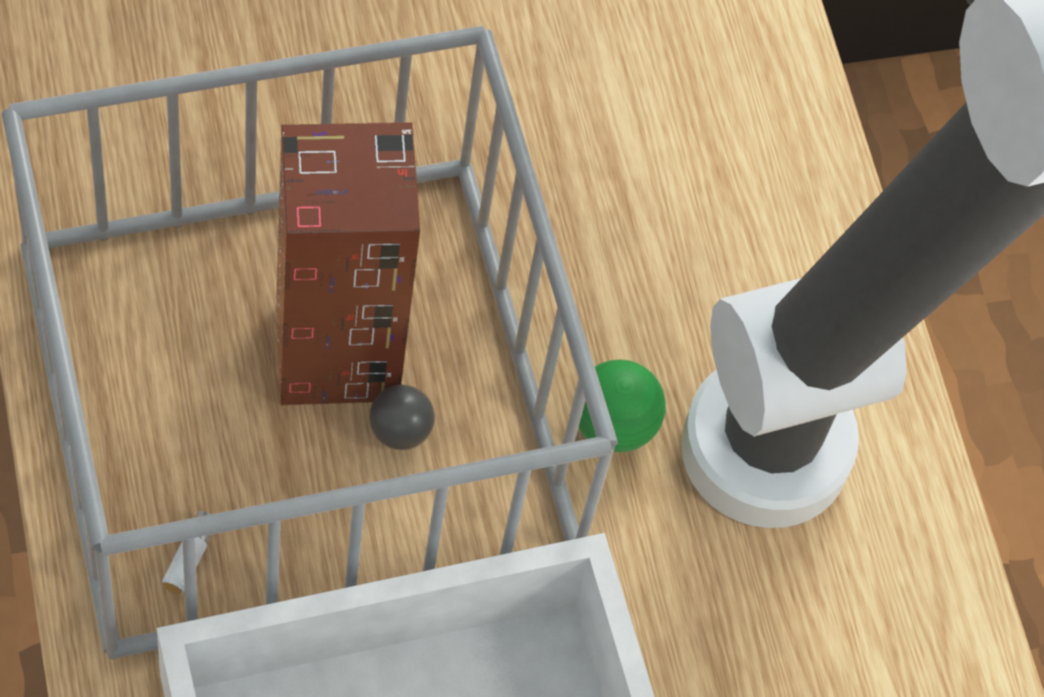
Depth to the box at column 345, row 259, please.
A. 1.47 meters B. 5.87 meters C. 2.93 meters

A. 1.47 meters

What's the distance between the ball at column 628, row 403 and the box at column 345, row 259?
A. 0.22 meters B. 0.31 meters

A. 0.22 meters

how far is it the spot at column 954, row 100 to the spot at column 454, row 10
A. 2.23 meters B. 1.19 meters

B. 1.19 meters

